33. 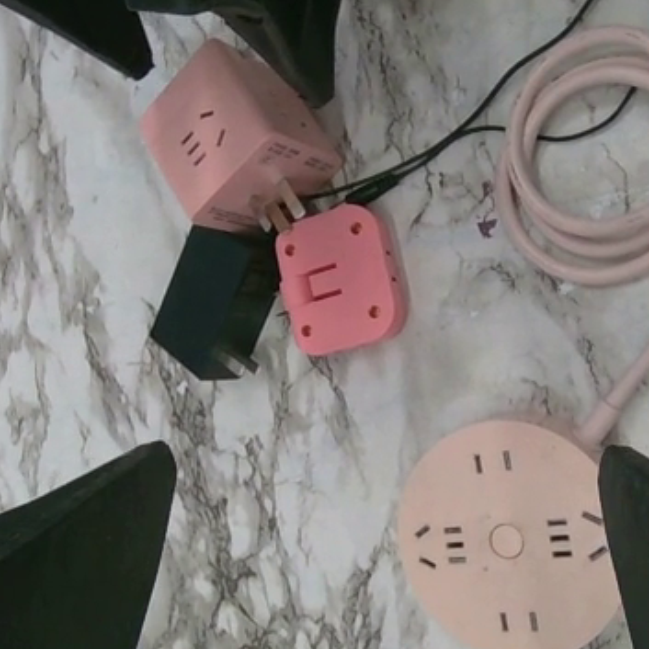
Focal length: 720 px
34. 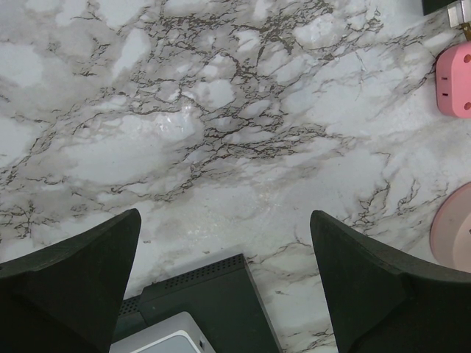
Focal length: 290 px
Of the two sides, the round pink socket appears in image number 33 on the right.
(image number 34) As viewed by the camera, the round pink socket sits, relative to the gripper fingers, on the right.
